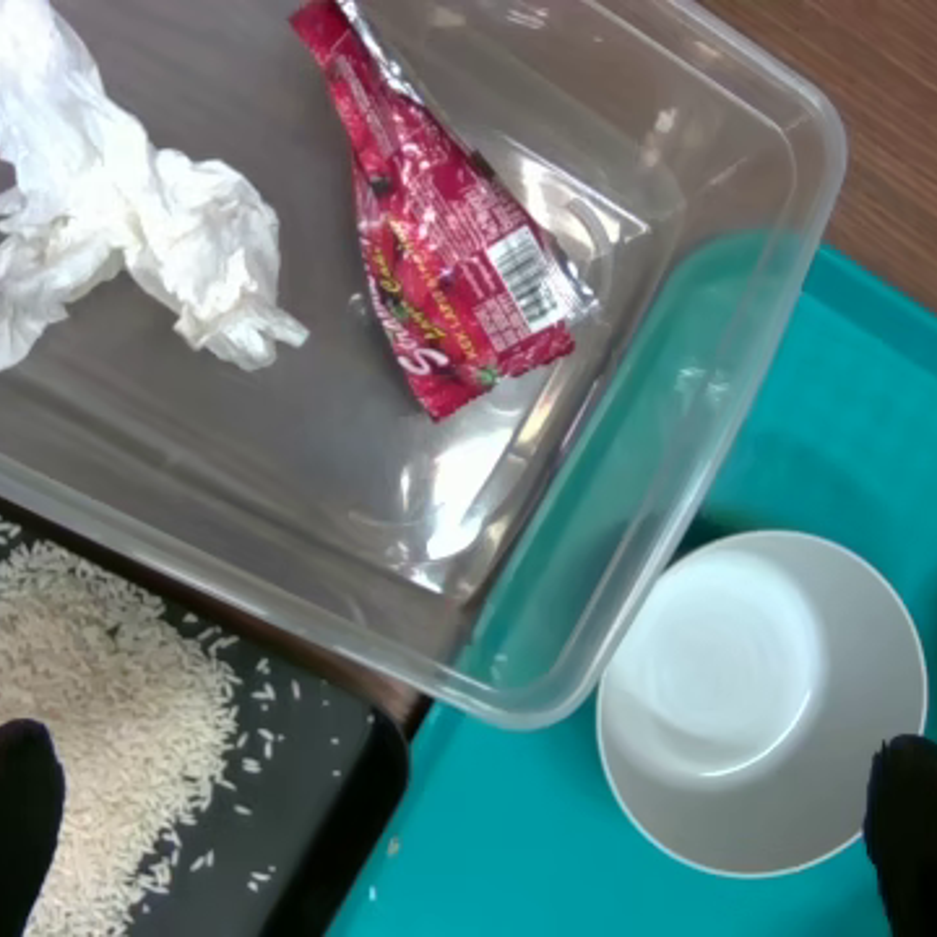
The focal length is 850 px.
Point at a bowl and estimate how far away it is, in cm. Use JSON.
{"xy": [763, 685], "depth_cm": 33.2}
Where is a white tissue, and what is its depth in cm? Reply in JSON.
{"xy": [115, 206], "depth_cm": 23.9}
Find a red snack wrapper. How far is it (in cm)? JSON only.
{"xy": [475, 287], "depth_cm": 28.3}
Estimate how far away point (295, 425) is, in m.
0.304
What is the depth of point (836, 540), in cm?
33.7
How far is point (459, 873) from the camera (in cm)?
32.2
